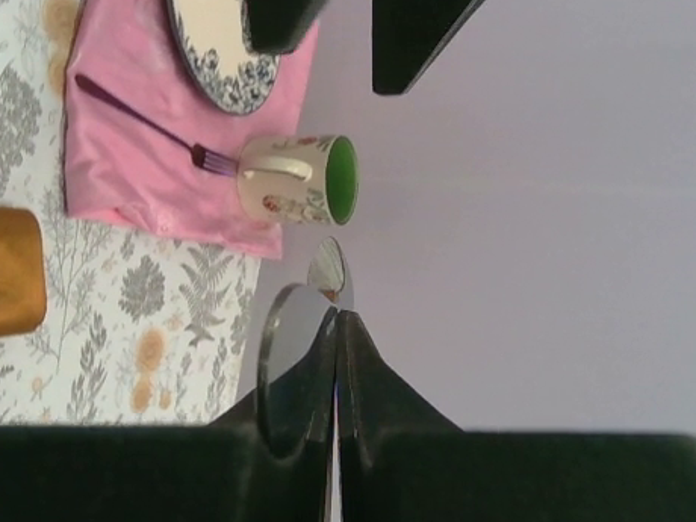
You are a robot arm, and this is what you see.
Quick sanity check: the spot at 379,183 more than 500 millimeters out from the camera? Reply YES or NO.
YES
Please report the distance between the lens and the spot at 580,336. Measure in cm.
Approx. 62.8 centimeters
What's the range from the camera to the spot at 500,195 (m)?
Approx. 0.696 meters
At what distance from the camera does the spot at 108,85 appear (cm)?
Approx. 46.7 centimeters
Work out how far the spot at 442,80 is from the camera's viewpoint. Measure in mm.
Approx. 760 millimeters
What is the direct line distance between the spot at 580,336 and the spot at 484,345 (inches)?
Approx. 3.9 inches
